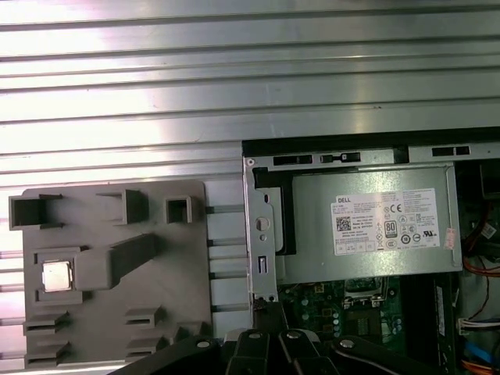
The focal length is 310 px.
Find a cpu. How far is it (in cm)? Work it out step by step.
Pixel: (56, 276)
Edges: (57, 261), (57, 291)
Span in pixels = 291 − 261 = 30 px
Physical span ≈ 3.4 cm
Depth = focal length × physical span / span in pixels = 310 × 3.4 / 30 = 35.1 cm
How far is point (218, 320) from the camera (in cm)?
37.2
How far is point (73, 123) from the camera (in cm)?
37.9
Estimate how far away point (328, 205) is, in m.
0.22
